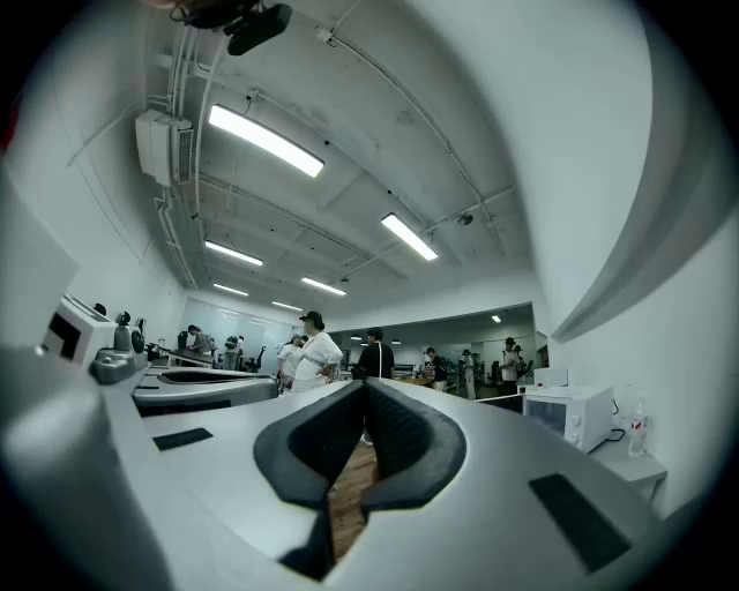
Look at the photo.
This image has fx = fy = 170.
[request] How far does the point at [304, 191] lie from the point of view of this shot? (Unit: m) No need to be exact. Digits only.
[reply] 2.3
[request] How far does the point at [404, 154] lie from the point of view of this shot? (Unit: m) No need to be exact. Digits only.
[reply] 1.6
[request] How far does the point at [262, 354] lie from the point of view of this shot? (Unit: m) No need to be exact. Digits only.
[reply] 5.6
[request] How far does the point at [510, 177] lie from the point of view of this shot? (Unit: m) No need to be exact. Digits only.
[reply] 1.4
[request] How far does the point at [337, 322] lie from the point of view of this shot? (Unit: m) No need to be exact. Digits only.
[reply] 6.4
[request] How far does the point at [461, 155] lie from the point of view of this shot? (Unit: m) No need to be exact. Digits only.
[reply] 1.4
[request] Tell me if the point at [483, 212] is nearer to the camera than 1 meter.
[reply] Nope
